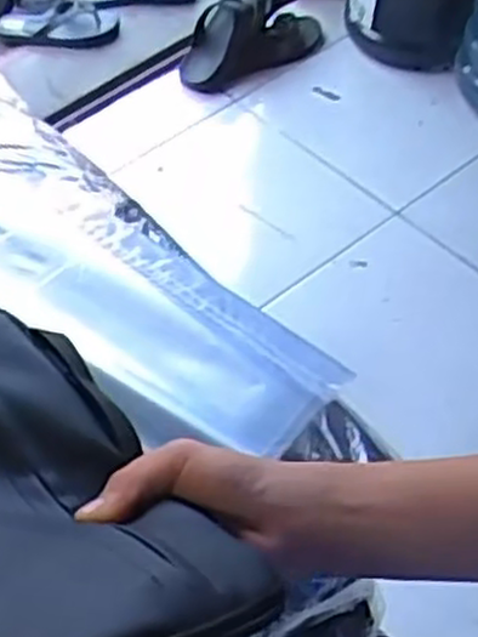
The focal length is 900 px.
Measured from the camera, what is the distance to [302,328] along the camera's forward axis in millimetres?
1446

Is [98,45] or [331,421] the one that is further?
[98,45]

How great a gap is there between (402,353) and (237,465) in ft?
3.408

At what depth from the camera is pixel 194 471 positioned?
1.401 feet

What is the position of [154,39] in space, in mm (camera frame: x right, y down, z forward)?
(-177, -573, 1921)

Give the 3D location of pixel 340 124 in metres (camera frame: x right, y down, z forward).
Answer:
(0.180, -0.348, 1.713)

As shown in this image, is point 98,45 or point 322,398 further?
point 98,45

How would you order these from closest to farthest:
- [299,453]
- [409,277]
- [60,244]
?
[299,453]
[60,244]
[409,277]

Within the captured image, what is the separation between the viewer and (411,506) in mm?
437

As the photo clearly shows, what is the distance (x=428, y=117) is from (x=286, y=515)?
4.744ft

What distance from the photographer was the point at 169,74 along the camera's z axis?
6.006 feet

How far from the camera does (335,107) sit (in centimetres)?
174.9

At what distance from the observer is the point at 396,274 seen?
4.981 feet

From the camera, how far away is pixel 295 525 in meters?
0.426

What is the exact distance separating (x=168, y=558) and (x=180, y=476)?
70 mm

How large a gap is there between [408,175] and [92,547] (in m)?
1.369

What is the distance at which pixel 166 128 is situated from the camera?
1.747 meters

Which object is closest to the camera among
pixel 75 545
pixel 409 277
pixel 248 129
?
pixel 75 545

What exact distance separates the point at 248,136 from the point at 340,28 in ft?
1.048

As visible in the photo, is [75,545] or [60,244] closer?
[75,545]

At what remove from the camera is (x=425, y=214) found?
5.284 ft

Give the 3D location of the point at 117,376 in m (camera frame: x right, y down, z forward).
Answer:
(-0.081, 0.039, 0.595)

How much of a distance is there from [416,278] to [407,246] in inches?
2.66
